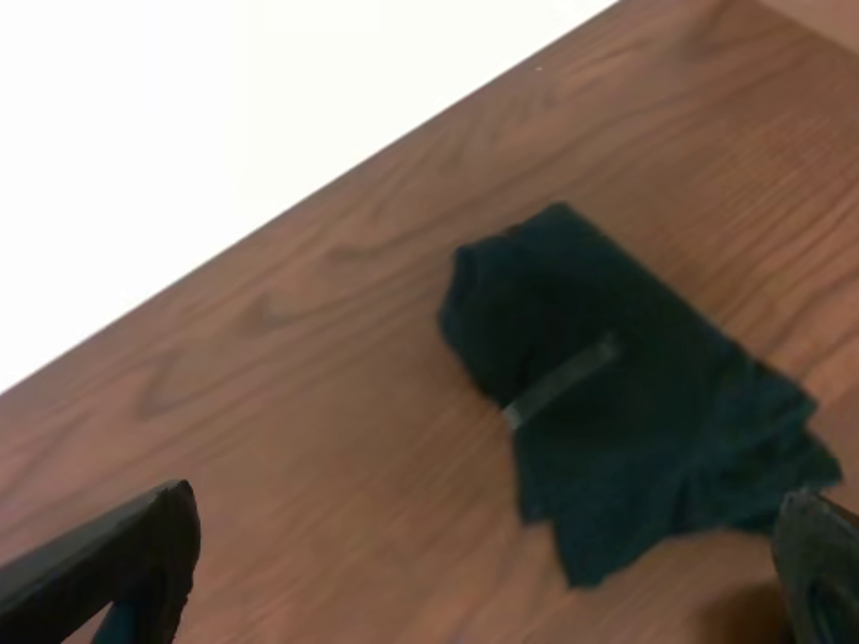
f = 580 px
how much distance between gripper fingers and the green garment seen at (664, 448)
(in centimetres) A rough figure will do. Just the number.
20

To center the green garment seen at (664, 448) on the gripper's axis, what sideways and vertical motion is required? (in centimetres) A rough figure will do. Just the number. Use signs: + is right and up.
[8, -10]

